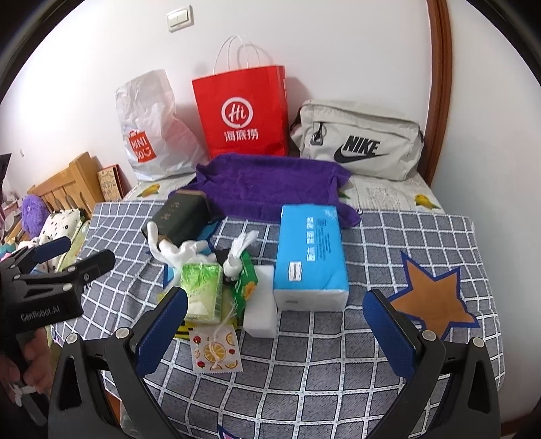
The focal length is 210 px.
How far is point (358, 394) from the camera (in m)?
0.17
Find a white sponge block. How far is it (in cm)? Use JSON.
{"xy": [262, 311], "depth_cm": 22.3}
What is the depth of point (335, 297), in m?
0.23
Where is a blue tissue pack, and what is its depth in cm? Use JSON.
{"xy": [310, 275], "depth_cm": 23.3}
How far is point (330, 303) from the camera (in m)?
0.24
